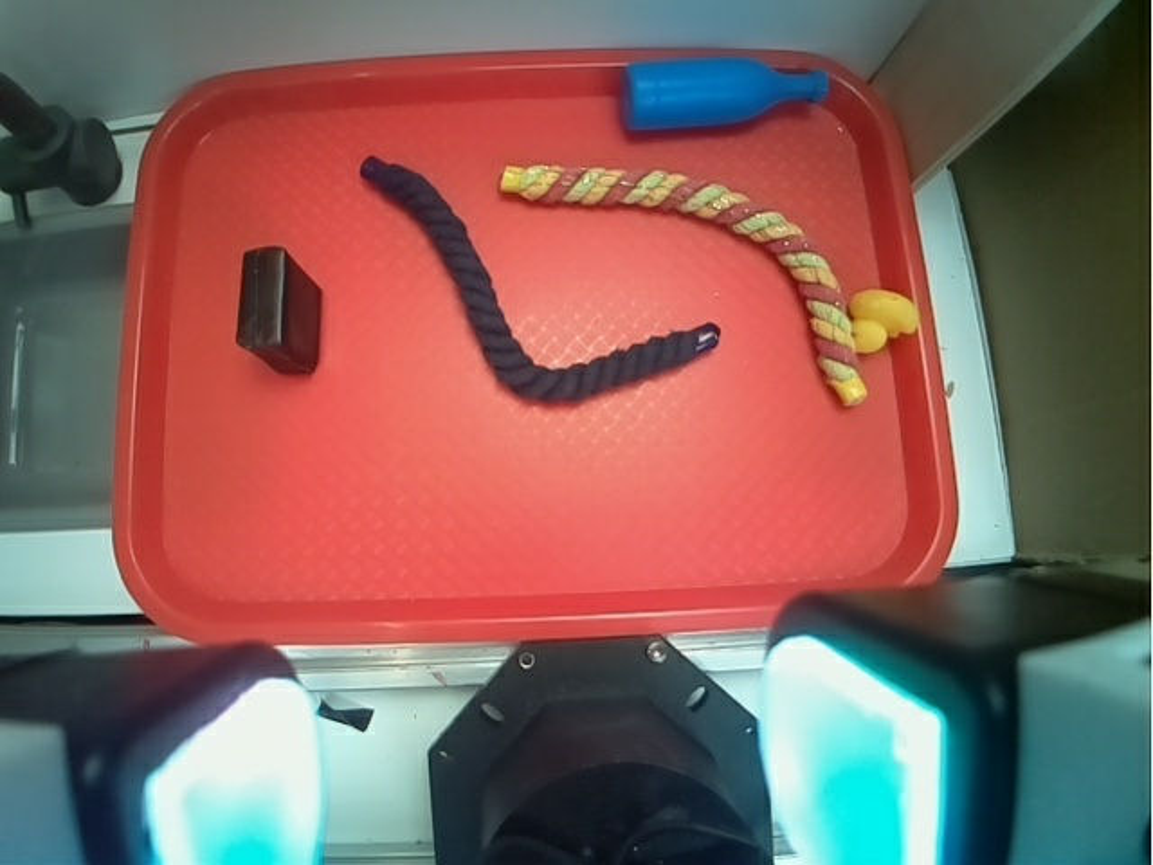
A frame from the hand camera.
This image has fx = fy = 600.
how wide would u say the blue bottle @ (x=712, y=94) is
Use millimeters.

33 mm

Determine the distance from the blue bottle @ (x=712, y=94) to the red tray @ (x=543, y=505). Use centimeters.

23.1 cm

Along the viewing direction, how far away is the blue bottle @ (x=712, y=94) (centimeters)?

30.1 cm

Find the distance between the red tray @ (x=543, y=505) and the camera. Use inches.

11.9 in

